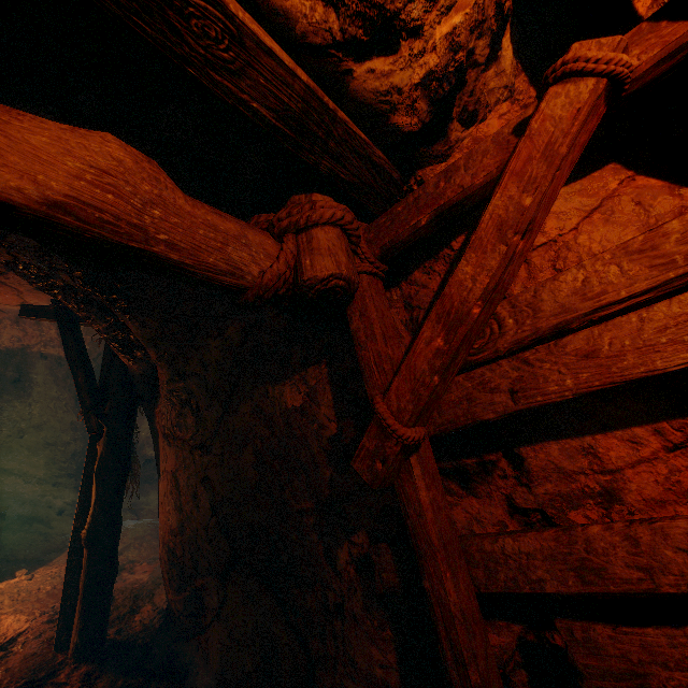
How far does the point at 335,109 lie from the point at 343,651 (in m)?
2.92

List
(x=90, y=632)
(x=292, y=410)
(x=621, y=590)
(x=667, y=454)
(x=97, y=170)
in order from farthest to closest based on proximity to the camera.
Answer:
(x=90, y=632) → (x=292, y=410) → (x=667, y=454) → (x=621, y=590) → (x=97, y=170)

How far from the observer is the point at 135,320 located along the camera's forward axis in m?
3.66

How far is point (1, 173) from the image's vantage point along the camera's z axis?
3.13 ft

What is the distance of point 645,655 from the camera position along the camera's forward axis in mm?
1156

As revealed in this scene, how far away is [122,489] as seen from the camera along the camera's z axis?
14.7 ft

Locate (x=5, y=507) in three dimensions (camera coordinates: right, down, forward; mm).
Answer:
(-6050, 2934, 6156)

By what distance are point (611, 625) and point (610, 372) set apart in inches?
35.8

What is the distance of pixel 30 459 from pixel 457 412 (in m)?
9.97

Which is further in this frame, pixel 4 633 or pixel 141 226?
pixel 4 633

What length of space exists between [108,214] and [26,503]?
9951 millimetres

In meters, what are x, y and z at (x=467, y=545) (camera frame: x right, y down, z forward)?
(0.56, 0.91, 1.56)

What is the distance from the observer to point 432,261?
6.90 ft

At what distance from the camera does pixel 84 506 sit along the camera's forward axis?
173 inches

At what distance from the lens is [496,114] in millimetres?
1776

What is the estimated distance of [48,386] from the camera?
25.5 feet

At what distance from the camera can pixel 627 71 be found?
3.85 feet

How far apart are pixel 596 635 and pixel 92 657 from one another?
5.54m

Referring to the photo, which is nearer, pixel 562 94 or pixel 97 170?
pixel 97 170

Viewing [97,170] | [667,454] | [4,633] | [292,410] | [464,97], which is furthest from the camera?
[4,633]

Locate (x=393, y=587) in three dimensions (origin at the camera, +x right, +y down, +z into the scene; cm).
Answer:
(26, 124, 176)

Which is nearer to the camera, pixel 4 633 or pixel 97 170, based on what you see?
pixel 97 170

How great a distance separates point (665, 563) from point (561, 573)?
330 mm
